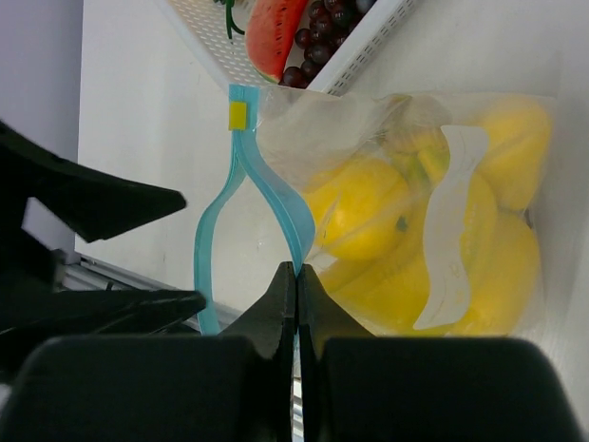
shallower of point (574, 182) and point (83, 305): point (83, 305)
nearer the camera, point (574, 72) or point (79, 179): point (79, 179)
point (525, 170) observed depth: 0.281 m
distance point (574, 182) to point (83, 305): 0.361 m
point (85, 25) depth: 0.704 m
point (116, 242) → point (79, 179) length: 0.491 m
